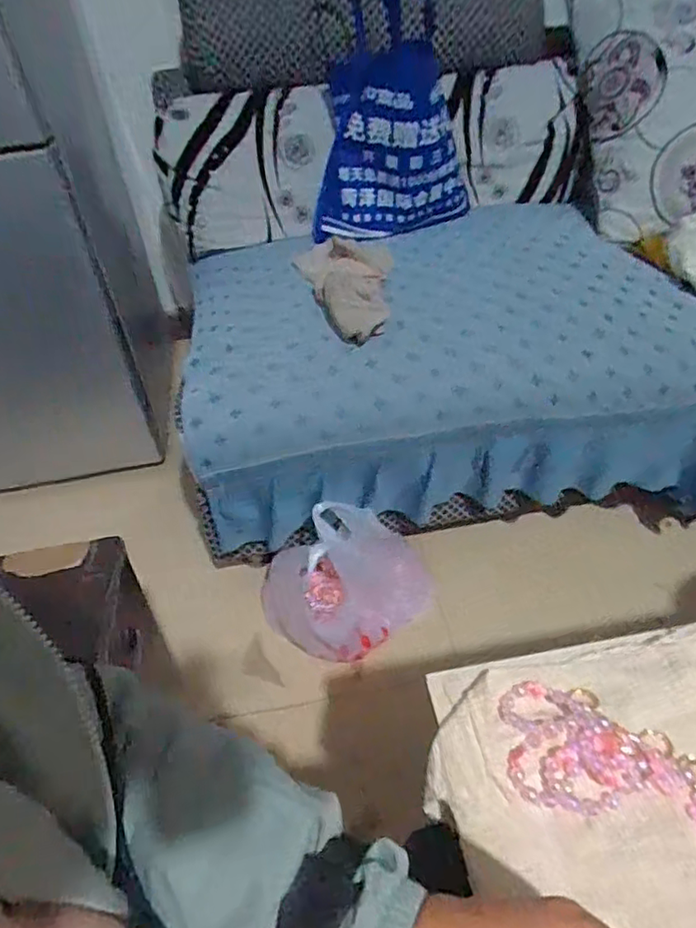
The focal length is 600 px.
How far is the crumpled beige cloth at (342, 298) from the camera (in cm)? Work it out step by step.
Edges: (345, 240), (345, 343)
True size ≈ 17.6 cm
Size in the image = 343 - 240 = 103 px
Distance from the camera = focal length × true size / size in the image = 600 × 17.6 / 103 = 102.5 cm
